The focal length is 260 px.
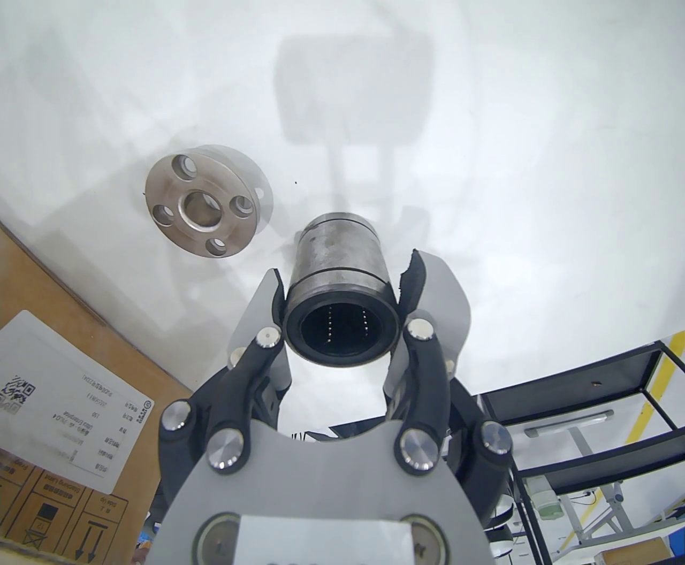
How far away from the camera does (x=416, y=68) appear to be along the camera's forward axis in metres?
0.112

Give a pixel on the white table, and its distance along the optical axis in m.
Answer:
[482,133], 0.123 m

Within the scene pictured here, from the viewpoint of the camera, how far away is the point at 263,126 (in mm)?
130

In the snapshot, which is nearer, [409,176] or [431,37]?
[431,37]

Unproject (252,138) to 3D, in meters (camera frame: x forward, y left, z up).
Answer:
(0.134, 0.041, 0.071)

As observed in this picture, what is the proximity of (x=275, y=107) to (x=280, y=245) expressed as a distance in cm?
7.9

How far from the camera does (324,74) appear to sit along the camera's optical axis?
11.6 cm

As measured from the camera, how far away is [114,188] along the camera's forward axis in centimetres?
15.5

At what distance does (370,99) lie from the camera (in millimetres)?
120

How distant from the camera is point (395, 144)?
0.130 metres

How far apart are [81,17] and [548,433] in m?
2.009

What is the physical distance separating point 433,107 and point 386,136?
0.026 m

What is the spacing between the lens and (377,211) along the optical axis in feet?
0.495

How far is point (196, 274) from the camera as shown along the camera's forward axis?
18.5cm

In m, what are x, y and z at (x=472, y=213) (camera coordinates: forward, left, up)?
(0.146, -0.083, 0.034)

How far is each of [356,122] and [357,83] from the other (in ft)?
0.055

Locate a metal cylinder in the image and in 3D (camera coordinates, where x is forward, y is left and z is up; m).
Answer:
[337, 243], at (0.127, -0.003, 0.014)
